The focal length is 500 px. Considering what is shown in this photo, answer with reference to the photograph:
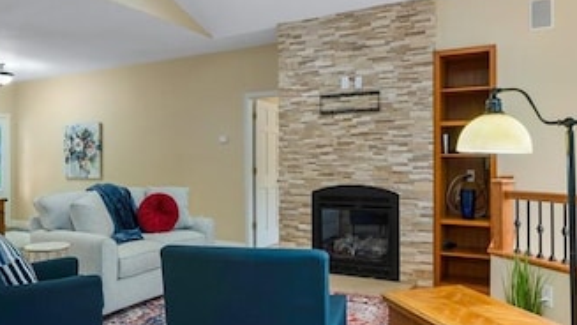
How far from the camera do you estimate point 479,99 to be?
4.87m

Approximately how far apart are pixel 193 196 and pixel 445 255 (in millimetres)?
3556

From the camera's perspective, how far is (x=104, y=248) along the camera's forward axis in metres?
3.53

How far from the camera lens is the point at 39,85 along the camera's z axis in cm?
856

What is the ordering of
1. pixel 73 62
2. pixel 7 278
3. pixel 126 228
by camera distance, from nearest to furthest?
pixel 7 278, pixel 126 228, pixel 73 62

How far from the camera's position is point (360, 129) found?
513 centimetres

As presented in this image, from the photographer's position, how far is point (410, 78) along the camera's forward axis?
4.87 m

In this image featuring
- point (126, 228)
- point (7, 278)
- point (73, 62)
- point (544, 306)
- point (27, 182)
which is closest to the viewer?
point (7, 278)

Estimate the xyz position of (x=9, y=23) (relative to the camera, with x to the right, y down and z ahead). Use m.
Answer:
(-2.95, -1.46, 5.11)

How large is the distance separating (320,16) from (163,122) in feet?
10.0

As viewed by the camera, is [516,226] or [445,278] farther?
[445,278]

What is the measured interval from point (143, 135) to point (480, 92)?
478 cm

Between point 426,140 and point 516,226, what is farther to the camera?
point 426,140

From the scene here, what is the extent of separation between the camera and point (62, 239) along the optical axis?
12.1ft

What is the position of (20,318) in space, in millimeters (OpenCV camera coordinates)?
(-1387, 805, 2499)

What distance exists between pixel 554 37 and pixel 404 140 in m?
1.50

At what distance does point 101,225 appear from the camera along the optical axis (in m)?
3.96

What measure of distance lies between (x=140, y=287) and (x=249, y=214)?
2641 millimetres

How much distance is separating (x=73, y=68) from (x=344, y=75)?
185 inches

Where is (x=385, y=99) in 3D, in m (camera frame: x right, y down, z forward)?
(0.94, -0.62, 4.99)

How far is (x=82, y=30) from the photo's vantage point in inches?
218

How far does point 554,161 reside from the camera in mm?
4375
